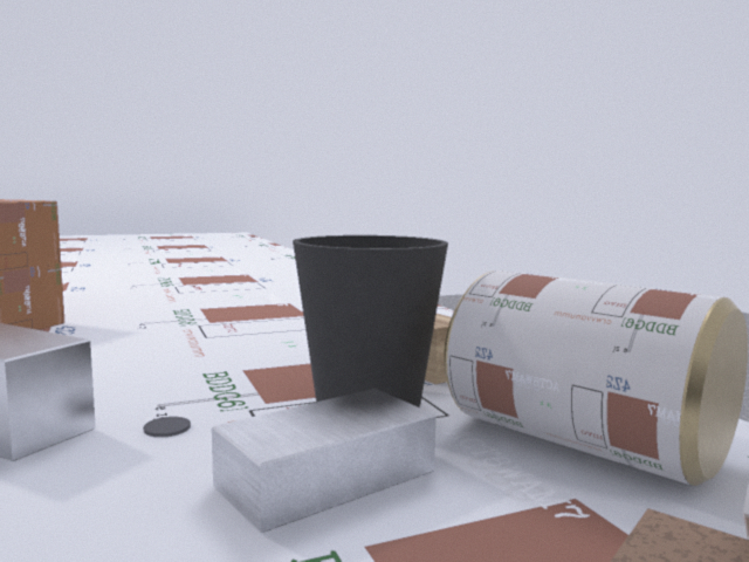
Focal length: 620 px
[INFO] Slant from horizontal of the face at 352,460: 90°
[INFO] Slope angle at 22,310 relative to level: 90°
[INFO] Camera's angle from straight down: 81°
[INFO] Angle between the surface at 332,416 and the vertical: 90°
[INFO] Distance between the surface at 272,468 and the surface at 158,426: 109 mm
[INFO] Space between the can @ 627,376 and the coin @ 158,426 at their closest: 123 mm
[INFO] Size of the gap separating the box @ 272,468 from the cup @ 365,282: 19 mm
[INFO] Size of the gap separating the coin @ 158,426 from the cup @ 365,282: 63 mm
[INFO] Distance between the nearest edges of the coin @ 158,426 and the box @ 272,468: 56 mm
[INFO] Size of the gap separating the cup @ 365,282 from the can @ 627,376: 15 mm
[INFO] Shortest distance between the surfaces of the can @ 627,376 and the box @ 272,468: 31 mm
